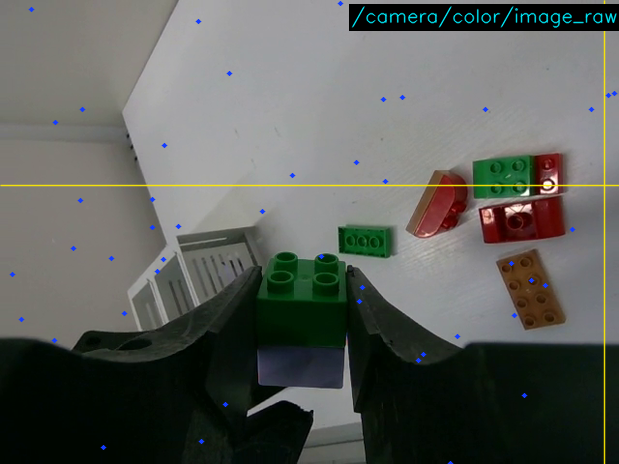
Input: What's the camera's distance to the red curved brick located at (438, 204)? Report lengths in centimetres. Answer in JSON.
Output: {"answer_cm": 33.8}
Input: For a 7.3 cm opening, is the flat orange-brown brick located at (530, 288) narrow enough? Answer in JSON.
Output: {"answer": true}
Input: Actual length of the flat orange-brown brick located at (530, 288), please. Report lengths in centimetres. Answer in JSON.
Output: {"answer_cm": 6.3}
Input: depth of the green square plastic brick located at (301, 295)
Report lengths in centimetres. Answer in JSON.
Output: {"answer_cm": 13.3}
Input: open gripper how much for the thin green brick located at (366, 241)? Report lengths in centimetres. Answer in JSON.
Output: {"answer_cm": 3.3}
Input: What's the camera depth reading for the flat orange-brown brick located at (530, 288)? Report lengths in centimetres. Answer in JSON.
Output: {"answer_cm": 31.8}
